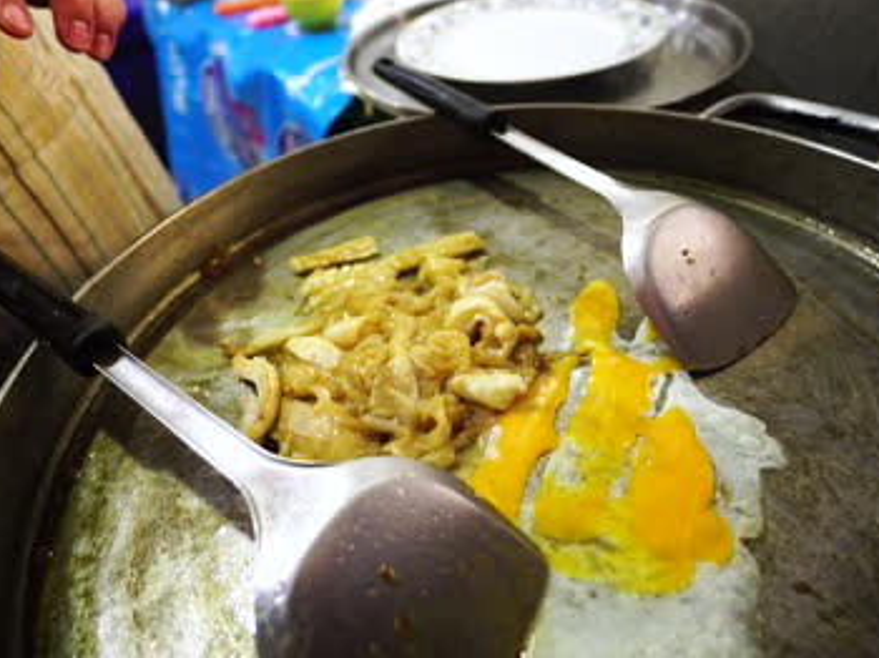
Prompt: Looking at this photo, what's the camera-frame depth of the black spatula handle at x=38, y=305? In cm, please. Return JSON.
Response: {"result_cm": 38.3}

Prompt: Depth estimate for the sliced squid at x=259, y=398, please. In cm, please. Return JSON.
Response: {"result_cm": 42.0}

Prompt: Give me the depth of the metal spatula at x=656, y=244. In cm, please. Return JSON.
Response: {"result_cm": 43.8}

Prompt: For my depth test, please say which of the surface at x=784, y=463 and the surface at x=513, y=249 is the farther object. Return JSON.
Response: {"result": "surface at x=513, y=249"}

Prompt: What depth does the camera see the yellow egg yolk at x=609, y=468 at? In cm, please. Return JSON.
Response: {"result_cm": 38.6}

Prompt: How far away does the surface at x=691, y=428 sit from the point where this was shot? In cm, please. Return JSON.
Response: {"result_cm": 39.3}

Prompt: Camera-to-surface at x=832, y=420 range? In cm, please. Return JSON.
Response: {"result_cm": 38.7}

